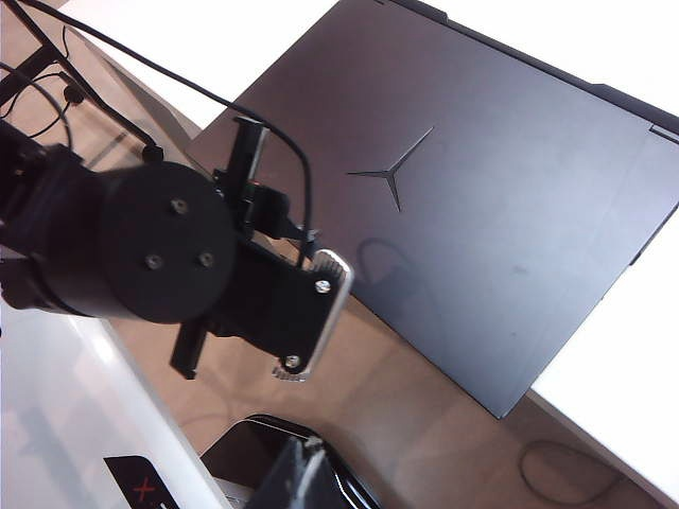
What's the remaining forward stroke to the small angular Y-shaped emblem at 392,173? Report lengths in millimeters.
Roughly 305 millimeters ahead of the tips.
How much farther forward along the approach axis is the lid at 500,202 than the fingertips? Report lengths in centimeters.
Close to 26.6 centimeters.
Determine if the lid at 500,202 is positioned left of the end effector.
No
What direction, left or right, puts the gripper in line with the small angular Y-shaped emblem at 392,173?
Right, I think.
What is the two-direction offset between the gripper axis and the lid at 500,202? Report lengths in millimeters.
The sideways and vertical offset from the gripper's axis to the lid at 500,202 is 118 millimeters to the right and 74 millimeters down.
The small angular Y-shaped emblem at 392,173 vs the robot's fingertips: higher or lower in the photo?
In the photo, the small angular Y-shaped emblem at 392,173 appears higher than the robot's fingertips.
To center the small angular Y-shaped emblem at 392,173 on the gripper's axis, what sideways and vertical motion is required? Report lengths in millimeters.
Go 40 millimeters to the right and 67 millimeters down.
